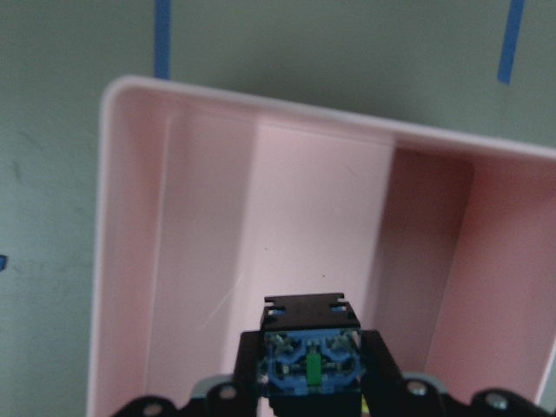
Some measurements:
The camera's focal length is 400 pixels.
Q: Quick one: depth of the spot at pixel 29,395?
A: 11.8 inches
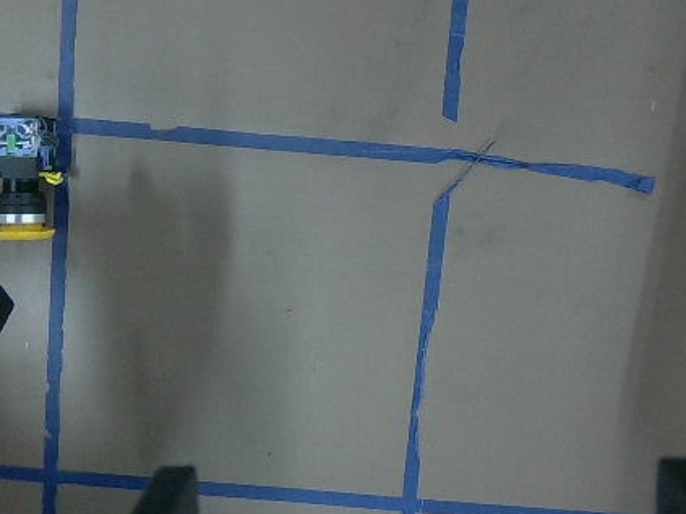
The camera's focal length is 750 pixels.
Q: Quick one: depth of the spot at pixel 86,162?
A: 19.0 inches
